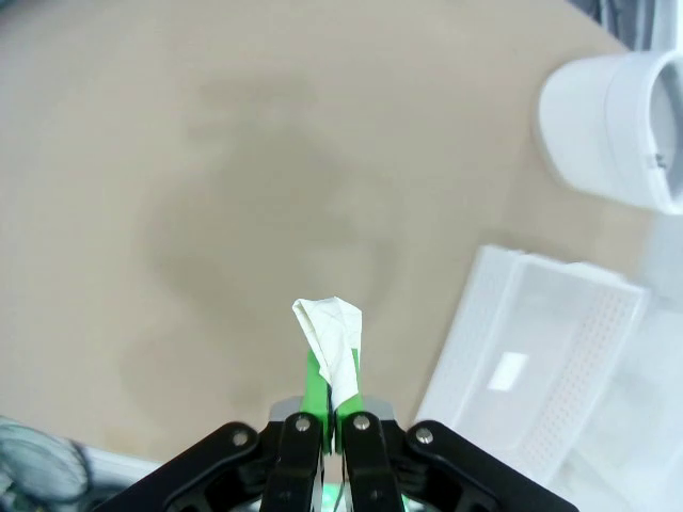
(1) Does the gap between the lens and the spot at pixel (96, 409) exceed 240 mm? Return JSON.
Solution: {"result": true}
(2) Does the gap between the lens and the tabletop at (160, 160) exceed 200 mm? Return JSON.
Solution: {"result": true}
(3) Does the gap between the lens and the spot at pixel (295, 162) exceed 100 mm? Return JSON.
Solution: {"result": true}
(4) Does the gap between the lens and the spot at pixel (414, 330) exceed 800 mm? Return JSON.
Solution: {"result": false}
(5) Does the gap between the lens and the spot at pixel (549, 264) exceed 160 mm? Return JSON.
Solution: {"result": true}
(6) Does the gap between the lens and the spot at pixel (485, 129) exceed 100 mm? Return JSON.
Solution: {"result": true}
